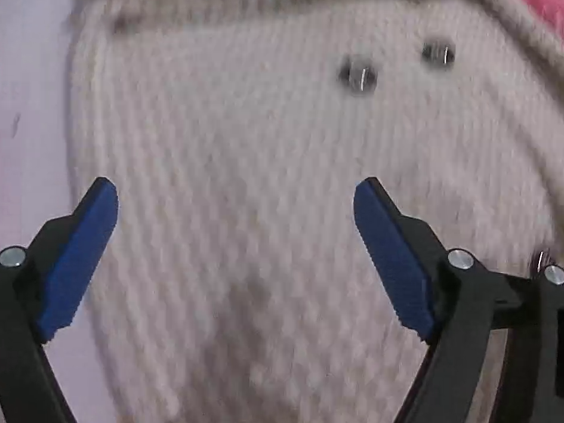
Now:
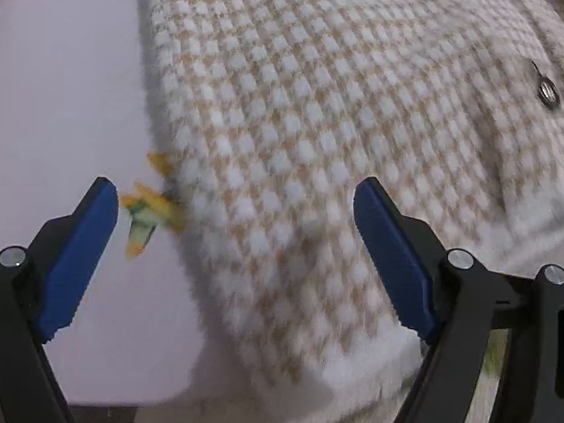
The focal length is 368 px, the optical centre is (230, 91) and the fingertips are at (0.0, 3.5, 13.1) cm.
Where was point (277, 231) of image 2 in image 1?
out of view
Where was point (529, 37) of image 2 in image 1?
[533, 194]
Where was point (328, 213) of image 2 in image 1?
out of view
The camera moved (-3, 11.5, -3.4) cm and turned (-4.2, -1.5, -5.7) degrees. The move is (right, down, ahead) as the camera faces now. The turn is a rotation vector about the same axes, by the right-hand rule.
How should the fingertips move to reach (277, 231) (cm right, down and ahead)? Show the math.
Same point in image 1: out of view, so can't triangulate
Estimated depth: about 13.6 cm
Right of the camera: about 1.8 cm
Down from the camera: about 5.5 cm
Offset = (right, down, depth) - fingertips = (1.8, 5.5, 13.6) - (0.0, 3.5, 13.1) = (1.8, 2.0, 0.5) cm
Would closing now pinch that exact spot? no
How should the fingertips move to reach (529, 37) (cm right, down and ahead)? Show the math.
Same point in image 1: (533, 194)
Lens distortion: too large to triangulate
Estimated depth: about 21.2 cm
Right of the camera: about 23.1 cm
Down from the camera: about -4.2 cm
Offset = (right, down, depth) - fingertips = (23.1, -4.2, 21.2) - (0.0, 3.5, 13.1) = (23.1, -7.7, 8.1) cm
Would closing now pinch that exact spot? no
